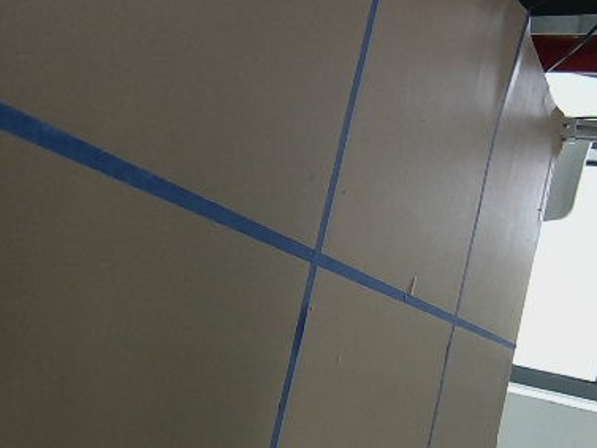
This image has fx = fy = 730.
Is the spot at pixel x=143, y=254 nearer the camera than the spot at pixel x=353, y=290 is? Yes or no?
Yes.
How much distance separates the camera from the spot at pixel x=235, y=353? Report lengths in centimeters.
46.3 centimeters.
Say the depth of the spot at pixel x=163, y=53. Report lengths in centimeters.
36.9 centimeters.
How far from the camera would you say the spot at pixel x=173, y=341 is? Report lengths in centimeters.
40.4 centimeters.
